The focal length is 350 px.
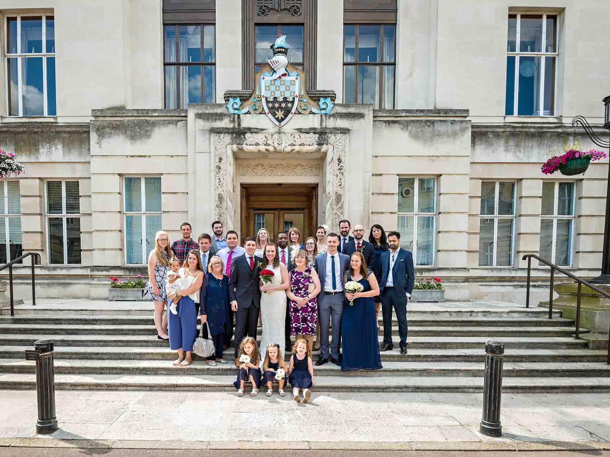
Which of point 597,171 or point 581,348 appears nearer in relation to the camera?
point 581,348

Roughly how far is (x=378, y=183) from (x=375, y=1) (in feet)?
19.7

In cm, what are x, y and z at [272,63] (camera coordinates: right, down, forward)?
(-86, -425, 890)

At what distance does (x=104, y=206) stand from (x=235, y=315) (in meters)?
6.30

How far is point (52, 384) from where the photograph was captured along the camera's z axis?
13.3 feet

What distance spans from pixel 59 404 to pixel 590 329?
9.55m

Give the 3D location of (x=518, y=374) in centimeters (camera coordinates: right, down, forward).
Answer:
(359, 247, 602)

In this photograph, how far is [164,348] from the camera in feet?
20.5

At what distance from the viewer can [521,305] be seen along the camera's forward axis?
9486 mm

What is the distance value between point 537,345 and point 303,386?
4849 millimetres

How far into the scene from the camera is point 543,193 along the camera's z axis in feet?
35.9

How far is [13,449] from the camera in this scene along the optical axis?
3.80m

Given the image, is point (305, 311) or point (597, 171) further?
point (597, 171)

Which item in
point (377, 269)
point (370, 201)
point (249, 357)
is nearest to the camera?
point (249, 357)

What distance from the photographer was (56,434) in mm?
4033

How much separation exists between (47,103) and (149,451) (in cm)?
1149

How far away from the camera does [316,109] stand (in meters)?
9.37

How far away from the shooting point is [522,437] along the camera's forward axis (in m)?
4.28

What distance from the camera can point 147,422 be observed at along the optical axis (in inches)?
172

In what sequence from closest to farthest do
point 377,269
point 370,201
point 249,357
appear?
point 249,357 < point 377,269 < point 370,201

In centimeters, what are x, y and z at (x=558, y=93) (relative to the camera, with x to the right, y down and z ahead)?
(793, -424, 1122)

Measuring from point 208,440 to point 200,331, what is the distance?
8.23 ft

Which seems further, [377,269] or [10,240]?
[10,240]
